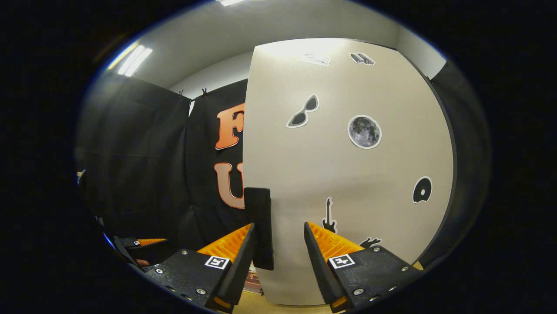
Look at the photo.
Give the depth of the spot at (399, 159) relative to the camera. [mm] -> Approximately 109 mm.
